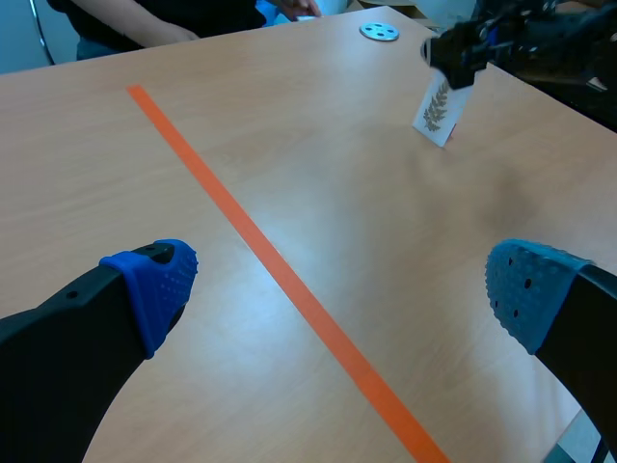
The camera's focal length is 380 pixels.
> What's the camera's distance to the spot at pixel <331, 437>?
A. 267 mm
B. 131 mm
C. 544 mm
A
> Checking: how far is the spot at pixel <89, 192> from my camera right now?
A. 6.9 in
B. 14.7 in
B
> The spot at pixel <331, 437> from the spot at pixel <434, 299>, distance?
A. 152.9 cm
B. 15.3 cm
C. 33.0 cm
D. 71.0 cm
B
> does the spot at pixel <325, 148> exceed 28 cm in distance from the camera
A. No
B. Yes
B
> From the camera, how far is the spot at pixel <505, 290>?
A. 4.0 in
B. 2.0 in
A
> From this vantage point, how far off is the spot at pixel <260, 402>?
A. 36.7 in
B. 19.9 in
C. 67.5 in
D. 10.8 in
D
